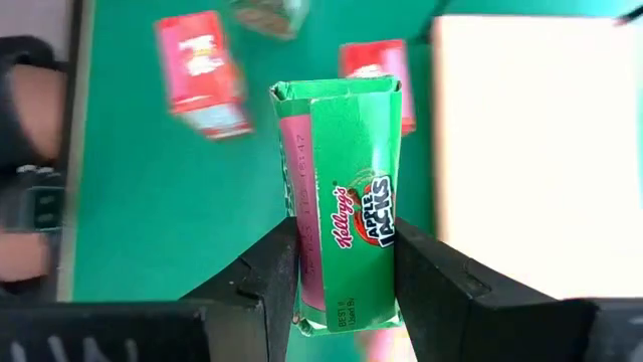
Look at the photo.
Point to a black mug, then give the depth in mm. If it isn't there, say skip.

skip

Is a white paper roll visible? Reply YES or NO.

NO.

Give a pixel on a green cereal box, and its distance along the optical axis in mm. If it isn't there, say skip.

(347, 215), 90 mm

